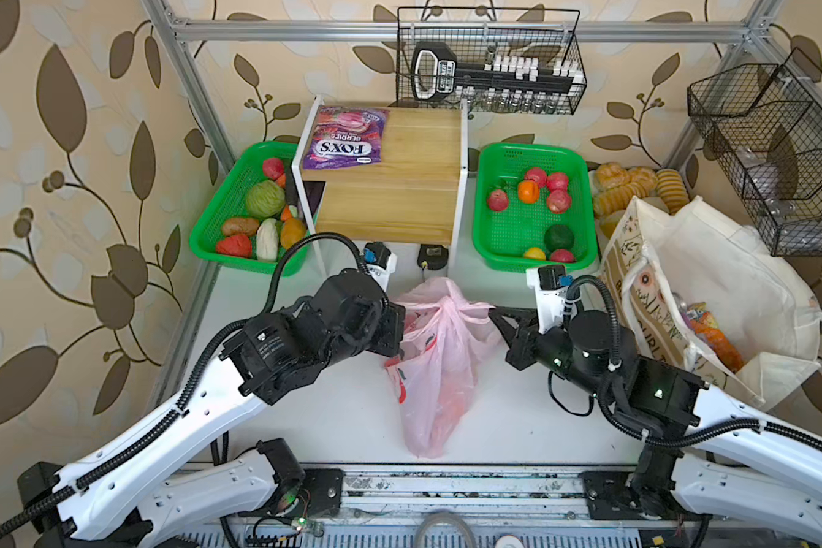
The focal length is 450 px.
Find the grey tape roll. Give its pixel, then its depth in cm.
(445, 547), 70.9 cm
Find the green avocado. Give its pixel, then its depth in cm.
(556, 237), 102.8 cm
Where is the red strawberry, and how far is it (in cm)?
(232, 244), 99.9 cm
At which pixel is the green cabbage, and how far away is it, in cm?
(265, 198), 105.8 cm
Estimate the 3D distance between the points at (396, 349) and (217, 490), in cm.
27.6
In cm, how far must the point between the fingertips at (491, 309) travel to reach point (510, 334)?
5.0
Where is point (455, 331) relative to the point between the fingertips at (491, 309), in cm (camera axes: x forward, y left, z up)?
-2.5, 5.9, -3.0
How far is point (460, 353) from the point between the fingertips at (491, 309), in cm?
8.4
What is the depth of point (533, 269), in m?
0.63
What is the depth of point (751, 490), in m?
0.56
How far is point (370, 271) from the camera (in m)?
0.60
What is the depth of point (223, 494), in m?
0.56
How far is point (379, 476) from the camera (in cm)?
77.9
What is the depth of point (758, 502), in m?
0.55
